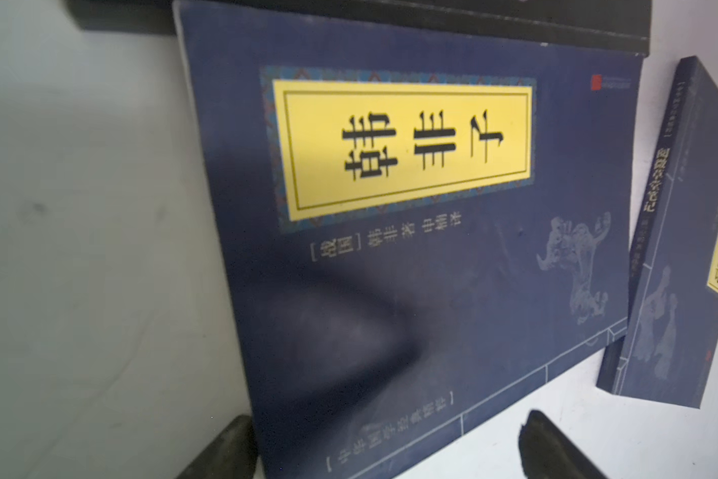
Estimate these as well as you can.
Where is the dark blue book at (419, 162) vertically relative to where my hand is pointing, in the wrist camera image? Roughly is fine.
Up 6 cm
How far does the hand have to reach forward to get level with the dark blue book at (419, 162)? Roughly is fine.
4 cm
